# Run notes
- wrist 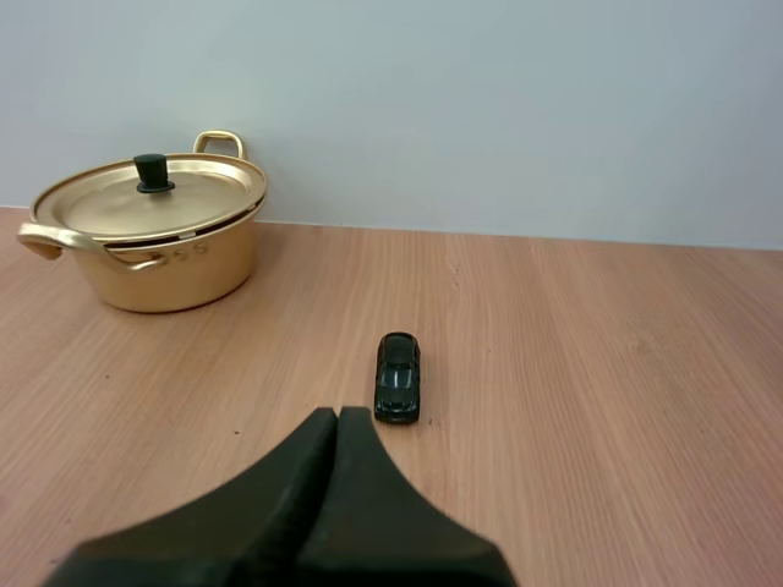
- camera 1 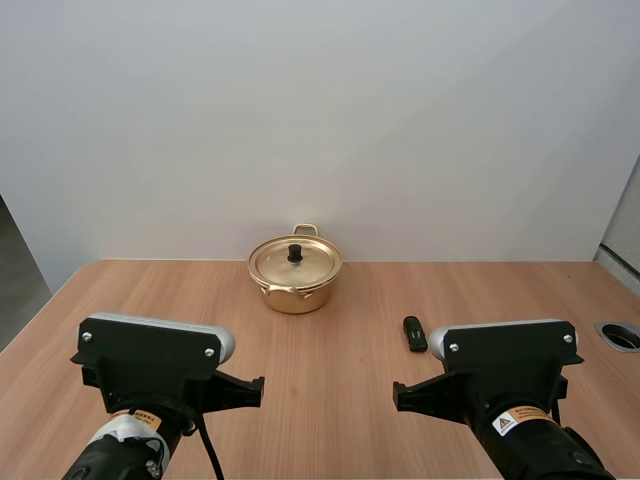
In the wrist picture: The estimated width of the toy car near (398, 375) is 3 cm.
